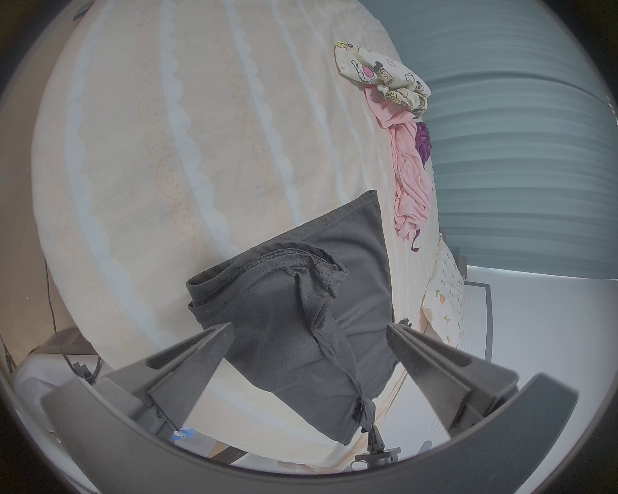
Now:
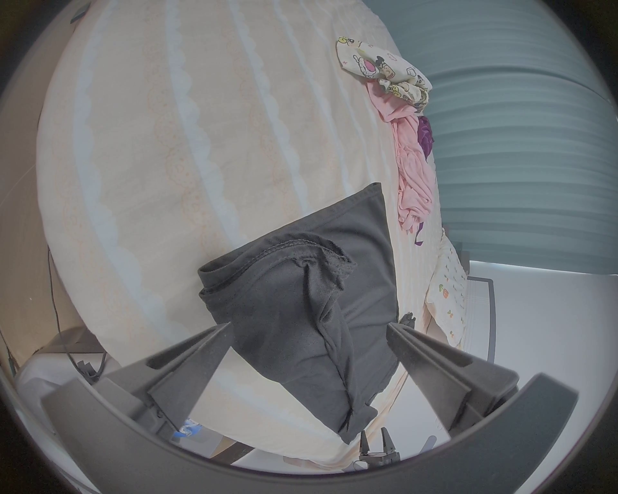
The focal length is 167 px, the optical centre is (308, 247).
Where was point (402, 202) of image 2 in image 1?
[399, 209]
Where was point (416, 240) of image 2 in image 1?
[413, 247]
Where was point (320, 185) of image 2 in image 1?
[313, 194]
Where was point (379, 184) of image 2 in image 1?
[374, 192]
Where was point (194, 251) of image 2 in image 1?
[185, 263]
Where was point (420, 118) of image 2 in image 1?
[418, 124]
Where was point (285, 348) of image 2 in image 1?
[277, 357]
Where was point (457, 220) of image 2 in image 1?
[455, 225]
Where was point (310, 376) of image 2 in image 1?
[302, 384]
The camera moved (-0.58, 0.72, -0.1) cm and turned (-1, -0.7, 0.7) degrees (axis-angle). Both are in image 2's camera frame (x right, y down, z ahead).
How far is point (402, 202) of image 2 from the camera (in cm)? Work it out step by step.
Match in image 1: (399, 209)
Lens distortion: too large to triangulate
Depth ≈ 33.5 cm
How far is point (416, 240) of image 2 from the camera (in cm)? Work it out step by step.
Match in image 1: (413, 247)
Lens distortion: too large to triangulate
Depth ≈ 47.3 cm
